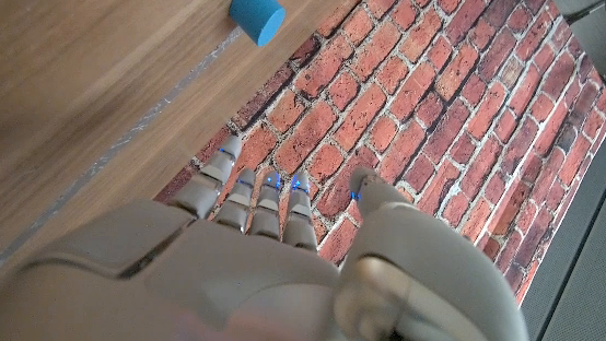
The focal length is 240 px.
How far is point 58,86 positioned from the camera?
138 mm

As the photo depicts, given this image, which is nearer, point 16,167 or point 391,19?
point 16,167

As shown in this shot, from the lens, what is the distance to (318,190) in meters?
0.56

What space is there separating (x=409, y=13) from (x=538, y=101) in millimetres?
490

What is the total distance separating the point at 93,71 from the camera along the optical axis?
0.15 metres

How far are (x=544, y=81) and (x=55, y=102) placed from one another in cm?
113.9

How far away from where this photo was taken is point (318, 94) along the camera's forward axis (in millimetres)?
584

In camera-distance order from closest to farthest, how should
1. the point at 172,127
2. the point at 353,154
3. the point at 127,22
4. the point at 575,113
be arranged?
the point at 127,22 < the point at 172,127 < the point at 353,154 < the point at 575,113

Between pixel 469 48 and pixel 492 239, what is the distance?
509mm

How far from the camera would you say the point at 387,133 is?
2.034 feet

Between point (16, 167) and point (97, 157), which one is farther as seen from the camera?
point (97, 157)

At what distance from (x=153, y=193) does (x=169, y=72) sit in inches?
11.97

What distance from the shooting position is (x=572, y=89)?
824 mm

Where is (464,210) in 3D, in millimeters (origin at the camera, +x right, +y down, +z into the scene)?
(433, 100, 661)

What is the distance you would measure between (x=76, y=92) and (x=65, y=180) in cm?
9.6

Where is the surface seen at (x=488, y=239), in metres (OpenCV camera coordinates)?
(0.512, 0.179, 0.680)

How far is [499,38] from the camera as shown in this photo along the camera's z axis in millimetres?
766

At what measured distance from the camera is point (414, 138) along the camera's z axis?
0.64 meters

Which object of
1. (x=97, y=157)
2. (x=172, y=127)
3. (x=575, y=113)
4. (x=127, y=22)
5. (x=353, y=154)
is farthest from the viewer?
(x=575, y=113)

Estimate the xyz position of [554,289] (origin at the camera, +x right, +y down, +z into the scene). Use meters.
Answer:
(1.133, 0.497, 1.110)

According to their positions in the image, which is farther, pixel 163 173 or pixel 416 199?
pixel 416 199

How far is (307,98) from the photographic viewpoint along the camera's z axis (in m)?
0.57

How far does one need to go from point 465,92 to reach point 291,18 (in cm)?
57.3
